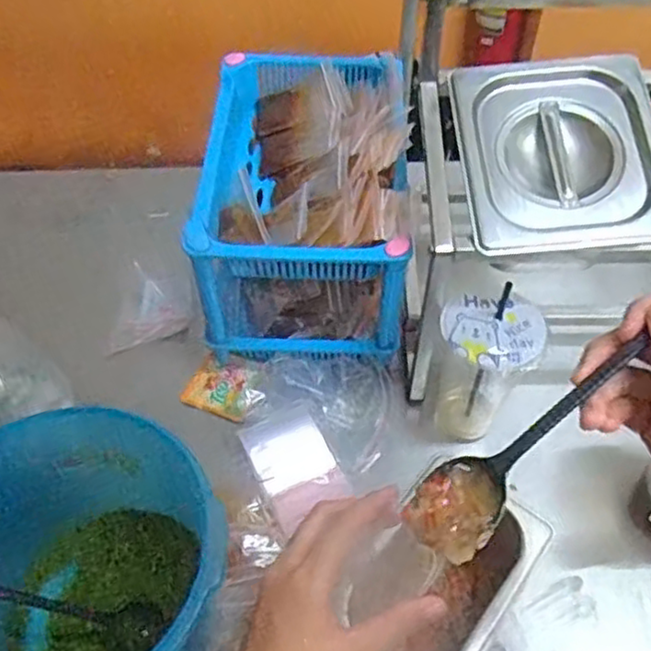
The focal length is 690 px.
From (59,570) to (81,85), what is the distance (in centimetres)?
186.0

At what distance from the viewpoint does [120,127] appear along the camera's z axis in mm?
2120

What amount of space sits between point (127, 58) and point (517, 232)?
180.3 cm

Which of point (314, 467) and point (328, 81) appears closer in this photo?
point (314, 467)

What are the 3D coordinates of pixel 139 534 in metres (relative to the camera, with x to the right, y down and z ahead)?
(-0.160, 0.180, 0.590)

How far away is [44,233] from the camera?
2.789ft

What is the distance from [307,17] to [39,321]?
1432mm

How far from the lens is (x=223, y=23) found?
6.353 ft

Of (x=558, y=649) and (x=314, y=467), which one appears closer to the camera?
(x=558, y=649)

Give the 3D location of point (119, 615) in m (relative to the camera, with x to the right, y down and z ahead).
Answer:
(-0.166, 0.233, 0.551)

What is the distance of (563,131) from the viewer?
1.877ft

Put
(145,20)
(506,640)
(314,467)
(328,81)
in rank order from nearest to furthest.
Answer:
(506,640), (314,467), (328,81), (145,20)

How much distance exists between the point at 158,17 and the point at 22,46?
41.4 centimetres

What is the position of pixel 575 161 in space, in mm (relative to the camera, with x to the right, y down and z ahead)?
(205, -135, 563)

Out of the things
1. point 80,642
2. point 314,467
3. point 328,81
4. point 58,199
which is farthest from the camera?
point 58,199

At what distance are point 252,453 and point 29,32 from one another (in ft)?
5.966

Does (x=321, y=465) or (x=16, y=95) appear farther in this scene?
(x=16, y=95)

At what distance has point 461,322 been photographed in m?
0.585

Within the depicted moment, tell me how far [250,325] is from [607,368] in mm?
475

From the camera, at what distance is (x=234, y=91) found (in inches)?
28.89

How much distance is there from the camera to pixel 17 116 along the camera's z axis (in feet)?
6.815

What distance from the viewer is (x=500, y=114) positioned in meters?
0.574

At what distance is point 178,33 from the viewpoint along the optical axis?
1.981m
